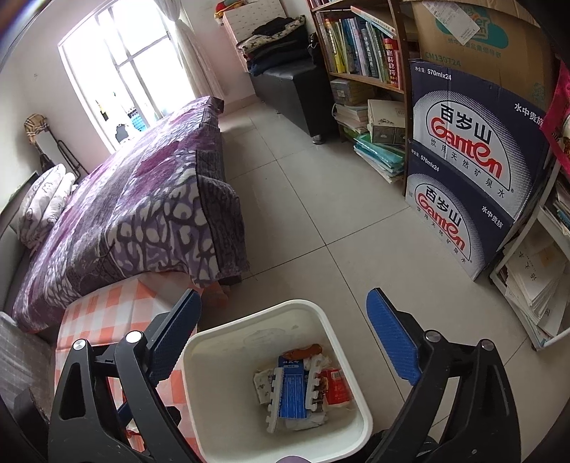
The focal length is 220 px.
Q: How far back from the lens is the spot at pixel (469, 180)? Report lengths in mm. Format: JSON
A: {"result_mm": 358}
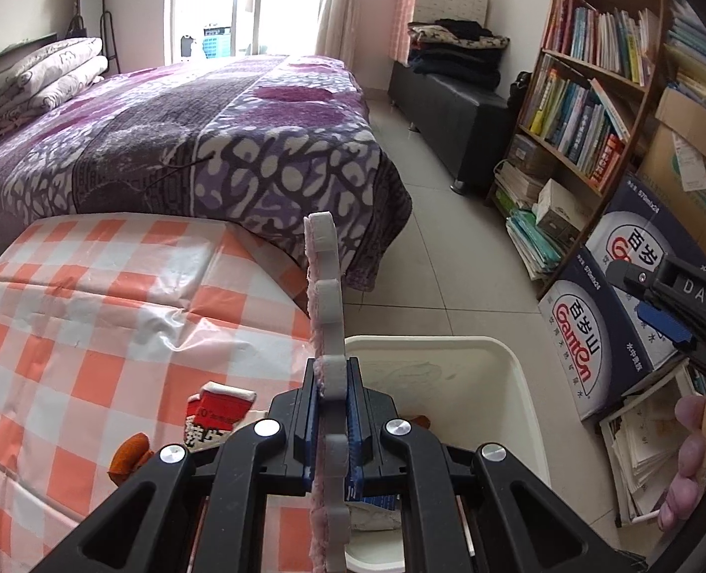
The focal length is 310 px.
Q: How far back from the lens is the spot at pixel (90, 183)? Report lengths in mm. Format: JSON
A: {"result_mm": 362}
